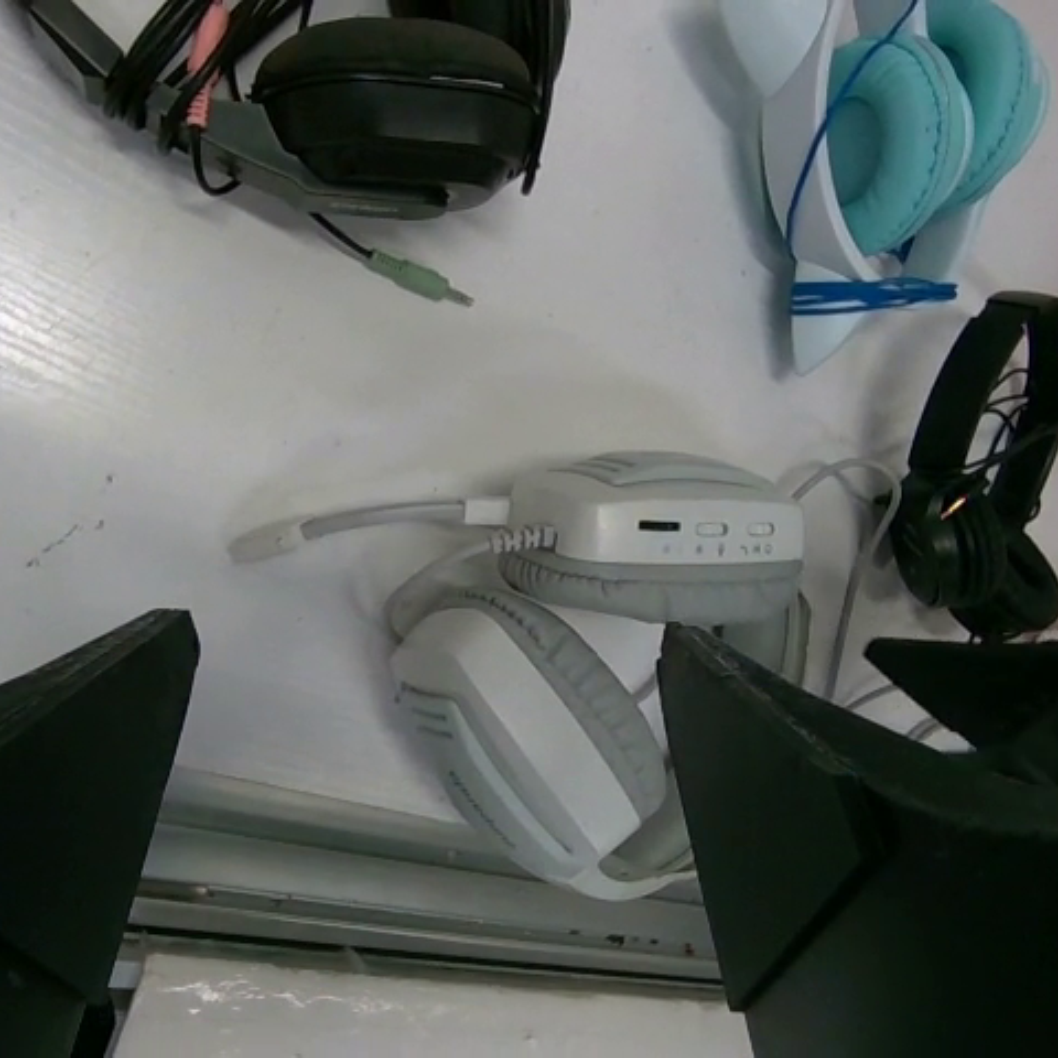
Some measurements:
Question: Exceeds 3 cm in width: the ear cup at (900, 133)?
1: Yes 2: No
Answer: 1: Yes

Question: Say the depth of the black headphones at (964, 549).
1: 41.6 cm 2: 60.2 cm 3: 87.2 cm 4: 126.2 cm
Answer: 1: 41.6 cm

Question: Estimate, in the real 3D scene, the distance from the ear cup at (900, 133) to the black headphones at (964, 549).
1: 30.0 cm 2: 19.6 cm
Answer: 2: 19.6 cm

